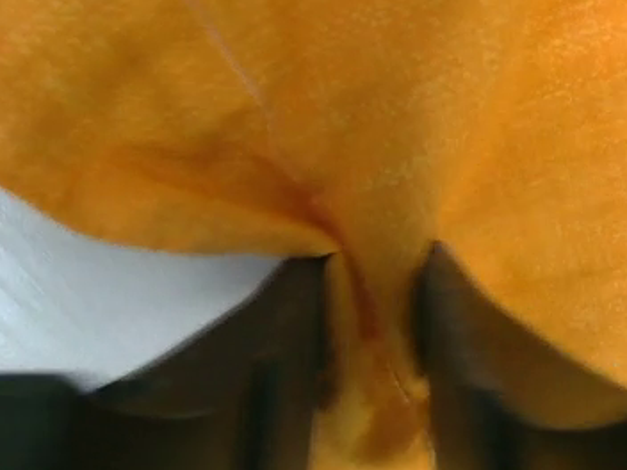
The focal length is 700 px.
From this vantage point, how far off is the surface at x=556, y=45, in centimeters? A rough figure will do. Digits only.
13
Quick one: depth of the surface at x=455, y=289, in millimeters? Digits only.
111
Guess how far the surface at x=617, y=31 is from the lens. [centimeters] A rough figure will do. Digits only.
13
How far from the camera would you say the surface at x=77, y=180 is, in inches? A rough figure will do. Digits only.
5
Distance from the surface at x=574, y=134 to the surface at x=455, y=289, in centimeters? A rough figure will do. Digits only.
5
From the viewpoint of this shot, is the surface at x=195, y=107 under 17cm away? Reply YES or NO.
YES
